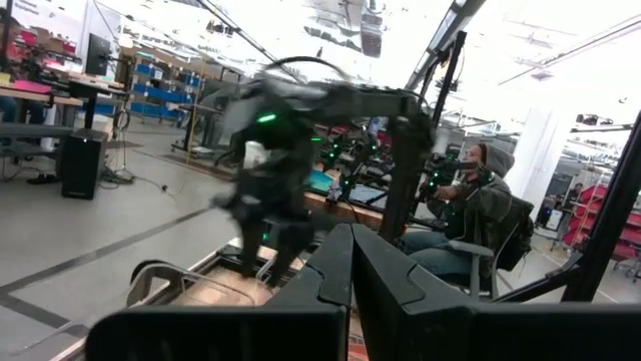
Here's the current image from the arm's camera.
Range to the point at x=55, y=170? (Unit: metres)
Roughly 3.313 metres.
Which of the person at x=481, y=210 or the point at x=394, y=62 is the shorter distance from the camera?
It looks like the person at x=481, y=210 is nearer.
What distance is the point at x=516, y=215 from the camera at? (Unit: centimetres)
Somewhere near 202.0 centimetres.
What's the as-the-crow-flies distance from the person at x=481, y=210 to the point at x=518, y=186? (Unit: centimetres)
My estimate is 343.3 centimetres.
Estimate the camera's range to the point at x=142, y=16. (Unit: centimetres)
The camera is 508.9 centimetres from the point at x=142, y=16.
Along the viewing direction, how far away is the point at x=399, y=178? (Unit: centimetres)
The camera is 63.2 centimetres from the point at x=399, y=178.
